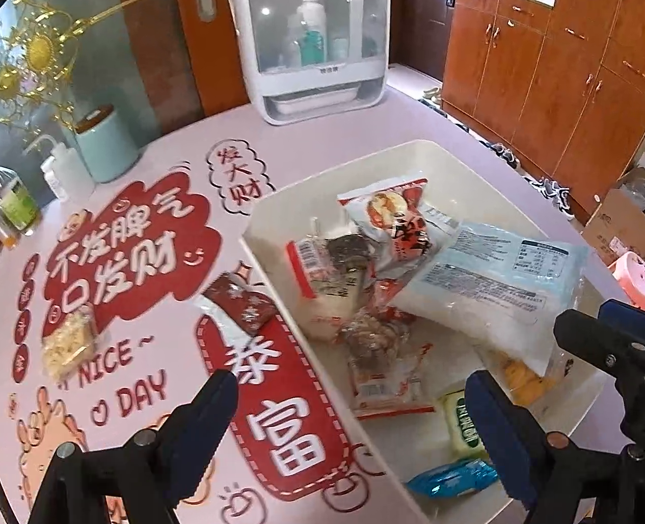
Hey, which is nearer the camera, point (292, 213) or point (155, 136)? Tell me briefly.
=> Point (292, 213), by the look of it.
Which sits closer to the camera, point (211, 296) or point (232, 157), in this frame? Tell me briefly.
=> That would be point (211, 296).
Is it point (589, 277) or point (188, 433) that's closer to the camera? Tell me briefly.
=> It looks like point (188, 433) is nearer.
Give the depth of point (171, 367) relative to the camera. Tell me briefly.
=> It's about 0.281 m away.
